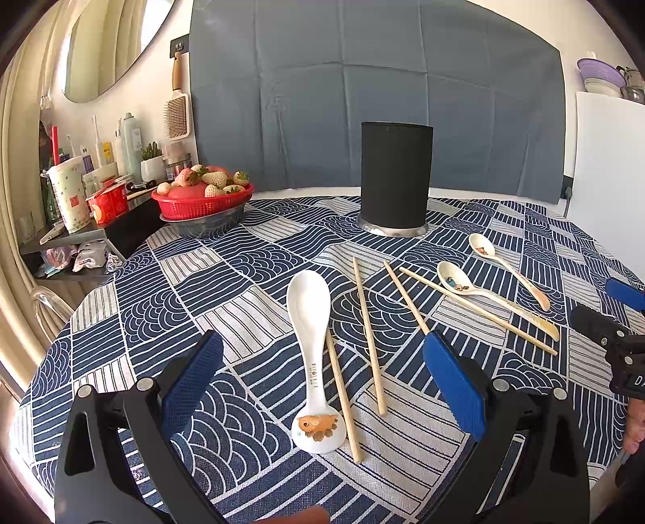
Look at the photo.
### Say the depth of pixel [446, 455]. Use m.
0.095 m

### What is the depth value of pixel [348, 50] (m)?
0.417 m

### Find the depth of pixel [338, 243]. Use m.
0.328 m

